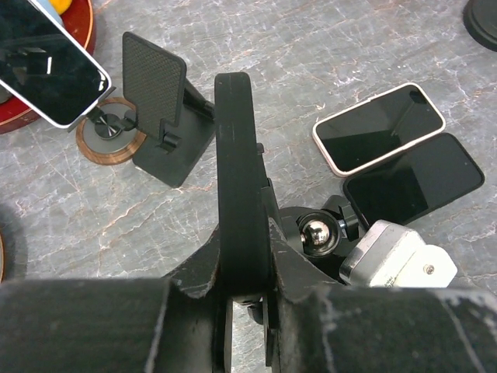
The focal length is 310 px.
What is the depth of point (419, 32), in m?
0.42
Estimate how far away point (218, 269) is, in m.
0.09
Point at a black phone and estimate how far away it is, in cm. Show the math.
Pixel: (420, 180)
Opposite edges: (399, 154), (427, 213)
Apparent size = sqrt((427 - 399)^2 + (213 - 154)^2) = 65 px
Actual size: about 7.4 cm
Distance from the camera = focal length * actual size / apparent size = 310 * 7.4 / 65 = 35.3 cm
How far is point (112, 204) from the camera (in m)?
0.36
